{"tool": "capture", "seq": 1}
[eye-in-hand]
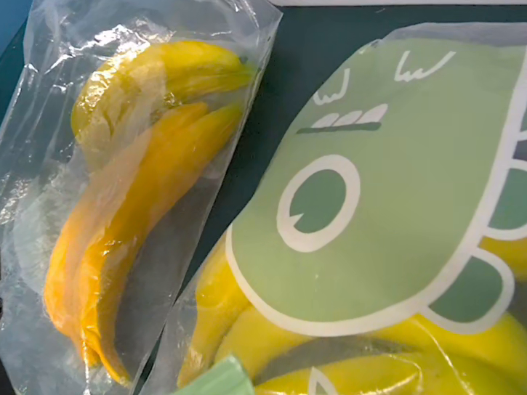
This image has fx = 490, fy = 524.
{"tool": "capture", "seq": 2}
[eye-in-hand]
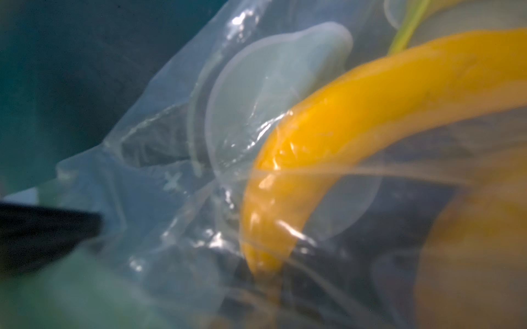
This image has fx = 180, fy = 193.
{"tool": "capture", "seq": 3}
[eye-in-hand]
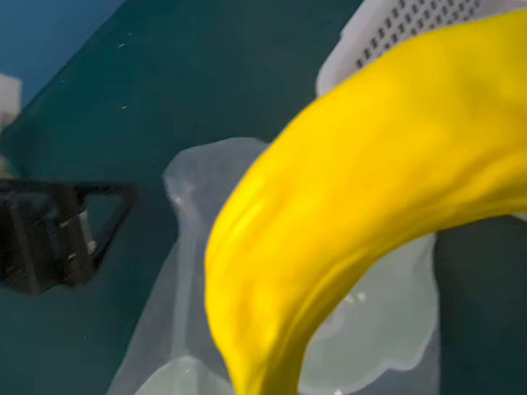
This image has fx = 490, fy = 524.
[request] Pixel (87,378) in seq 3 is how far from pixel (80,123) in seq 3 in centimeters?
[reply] about 30.6 centimetres
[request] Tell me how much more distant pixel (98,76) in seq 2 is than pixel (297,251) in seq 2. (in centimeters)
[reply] about 3.4 centimetres
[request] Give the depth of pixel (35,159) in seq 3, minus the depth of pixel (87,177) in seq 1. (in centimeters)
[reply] 22.2 centimetres
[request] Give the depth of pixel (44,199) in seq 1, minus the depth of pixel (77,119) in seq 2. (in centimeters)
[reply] 25.3 centimetres
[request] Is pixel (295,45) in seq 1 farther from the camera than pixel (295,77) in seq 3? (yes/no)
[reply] no
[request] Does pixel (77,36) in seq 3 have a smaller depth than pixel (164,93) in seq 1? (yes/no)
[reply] no
